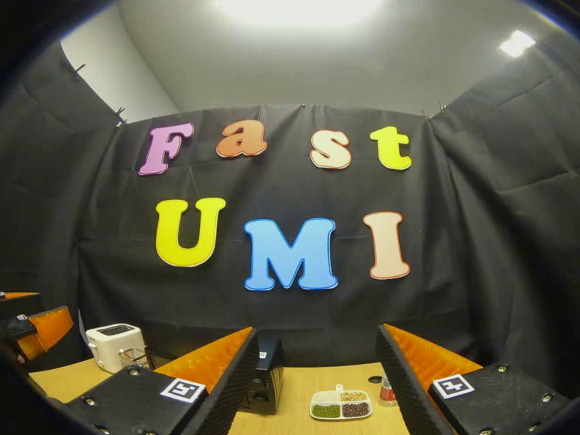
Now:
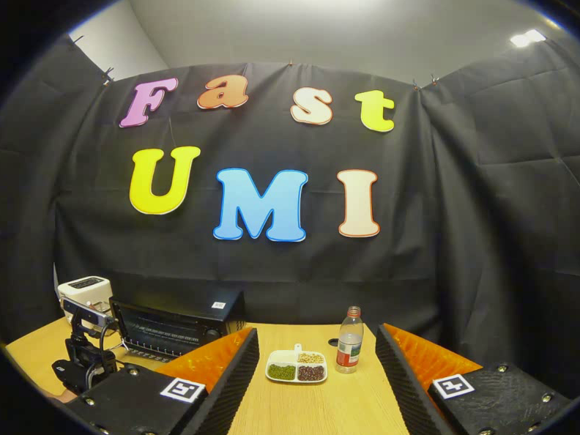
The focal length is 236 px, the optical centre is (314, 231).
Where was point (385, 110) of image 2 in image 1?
[401, 146]
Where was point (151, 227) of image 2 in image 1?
[180, 278]
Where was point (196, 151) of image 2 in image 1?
[221, 202]
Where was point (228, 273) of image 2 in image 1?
[263, 322]
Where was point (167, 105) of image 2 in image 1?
[185, 153]
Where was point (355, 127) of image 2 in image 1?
[374, 168]
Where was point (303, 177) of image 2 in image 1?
[330, 225]
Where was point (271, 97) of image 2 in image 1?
[289, 143]
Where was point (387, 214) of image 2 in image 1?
[415, 253]
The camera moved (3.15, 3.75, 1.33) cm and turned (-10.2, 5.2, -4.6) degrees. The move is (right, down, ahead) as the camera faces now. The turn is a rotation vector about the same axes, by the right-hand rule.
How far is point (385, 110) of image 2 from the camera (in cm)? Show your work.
In image 1: (401, 146)
Lens distortion: too large to triangulate
Depth by eye ≈ 90.6 cm
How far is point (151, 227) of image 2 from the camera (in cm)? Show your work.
In image 1: (180, 278)
Lens distortion: too large to triangulate
Depth by eye ≈ 76.0 cm
